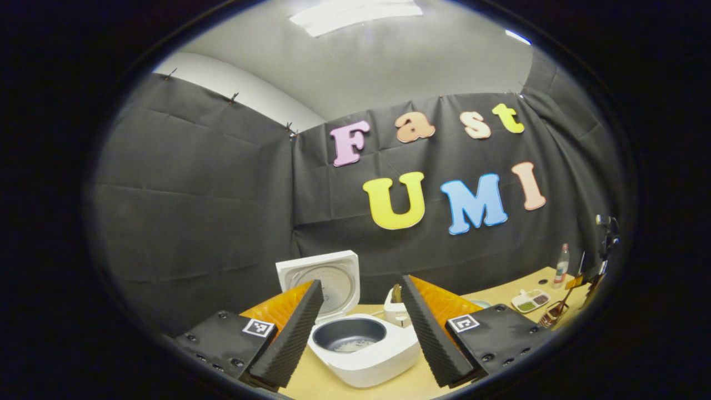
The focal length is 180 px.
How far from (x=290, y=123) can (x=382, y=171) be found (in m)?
1.14

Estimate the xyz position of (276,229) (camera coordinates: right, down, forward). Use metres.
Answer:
(-0.512, 0.206, 1.054)

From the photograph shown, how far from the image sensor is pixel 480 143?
845 mm

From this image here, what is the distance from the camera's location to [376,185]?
103.8 cm

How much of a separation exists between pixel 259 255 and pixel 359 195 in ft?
2.38

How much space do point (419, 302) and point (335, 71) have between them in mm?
2763

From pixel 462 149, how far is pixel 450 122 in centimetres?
24.9

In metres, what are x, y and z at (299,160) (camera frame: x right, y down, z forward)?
(-0.449, -0.376, 1.339)

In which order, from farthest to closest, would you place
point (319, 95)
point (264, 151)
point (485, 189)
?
point (319, 95), point (264, 151), point (485, 189)

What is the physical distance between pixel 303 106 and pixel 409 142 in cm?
244.0

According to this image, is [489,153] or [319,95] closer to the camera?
[489,153]

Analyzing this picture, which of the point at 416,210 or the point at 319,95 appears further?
the point at 319,95

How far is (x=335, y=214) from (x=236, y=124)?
3.165 feet

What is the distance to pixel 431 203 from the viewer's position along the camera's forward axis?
0.90 meters

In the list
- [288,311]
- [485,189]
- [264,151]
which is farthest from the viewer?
[264,151]

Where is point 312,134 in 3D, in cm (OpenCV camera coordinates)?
(-36.1, -63.3, 135.7)

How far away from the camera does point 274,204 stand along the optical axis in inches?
43.15

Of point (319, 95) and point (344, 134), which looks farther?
point (319, 95)

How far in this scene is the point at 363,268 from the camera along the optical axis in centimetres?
95.2

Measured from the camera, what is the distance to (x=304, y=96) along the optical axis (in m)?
2.35

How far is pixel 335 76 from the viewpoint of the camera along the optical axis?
194.2 cm

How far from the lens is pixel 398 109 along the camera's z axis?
111.7 centimetres

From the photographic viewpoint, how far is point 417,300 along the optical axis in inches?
3.92
